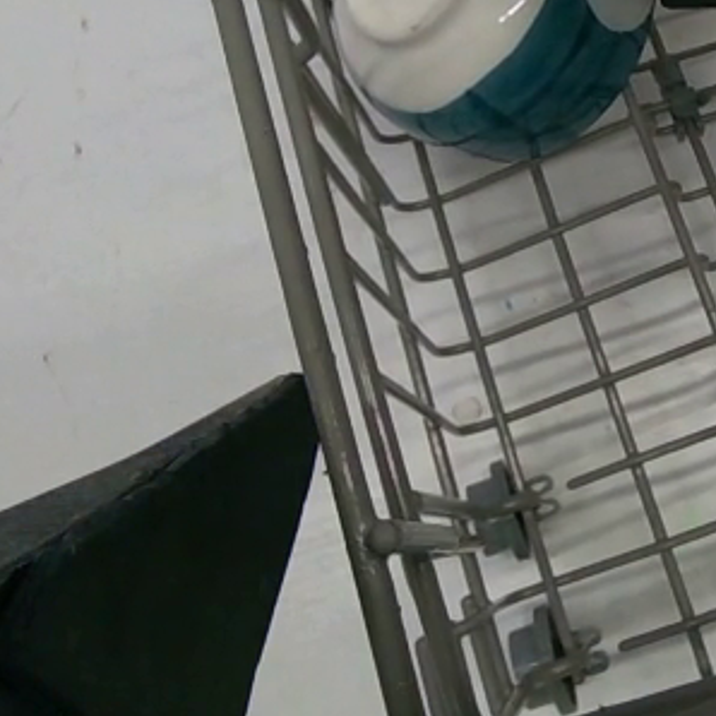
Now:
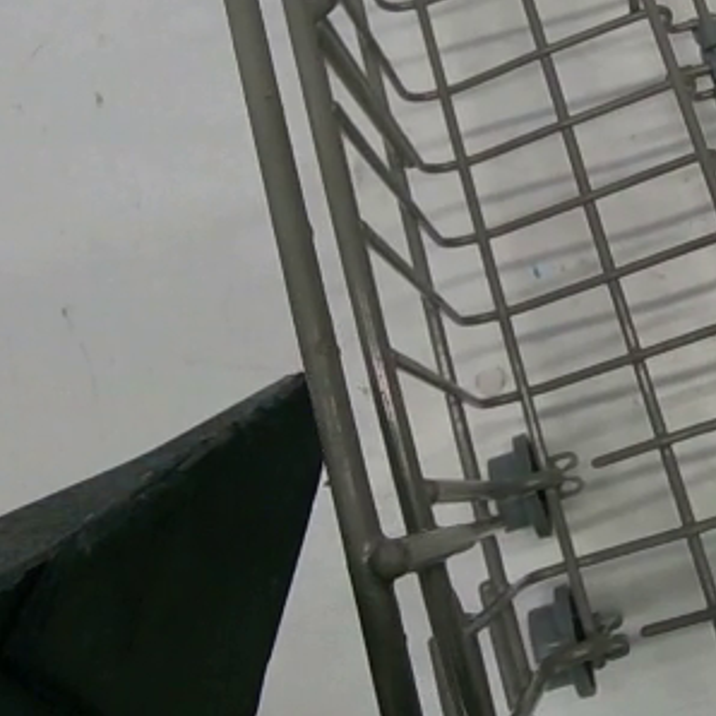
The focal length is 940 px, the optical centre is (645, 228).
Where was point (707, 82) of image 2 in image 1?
[667, 119]
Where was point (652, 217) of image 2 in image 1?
[618, 248]
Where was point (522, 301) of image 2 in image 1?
[496, 332]
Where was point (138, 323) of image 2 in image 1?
[119, 365]
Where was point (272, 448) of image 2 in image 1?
on the gripper
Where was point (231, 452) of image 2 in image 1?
on the gripper
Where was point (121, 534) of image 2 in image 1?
on the gripper
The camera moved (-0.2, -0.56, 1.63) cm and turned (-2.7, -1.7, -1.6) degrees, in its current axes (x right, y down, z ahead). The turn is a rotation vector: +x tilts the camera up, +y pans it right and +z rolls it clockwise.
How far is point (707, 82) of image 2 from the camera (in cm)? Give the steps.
Match in image 1: (667, 119)
Lens distortion: small
With the camera's turn undone = (667, 119) rotated by (2.7, 1.7, 1.6) degrees = (699, 75)
Disparity in x = 699 - 707 = -8 px, too small to triangulate
Estimated depth ≈ 37.0 cm
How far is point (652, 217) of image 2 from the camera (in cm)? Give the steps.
Match in image 1: (618, 248)
Lens distortion: small
With the camera's turn undone = (618, 248) rotated by (2.7, 1.7, 1.6) degrees = (646, 203)
Disparity in y = 203 - 217 = -14 px
Pixels from centre = 203 - 228 = -25 px
Depth = (focal length * move down - pixels from centre * move ahead) / disparity = (940 * (-0.56) - (-25) * 1.63) / (-14) = (-526.4 - (-40.75)) / (-14) = -485.65 / (-14) = 34.7 cm
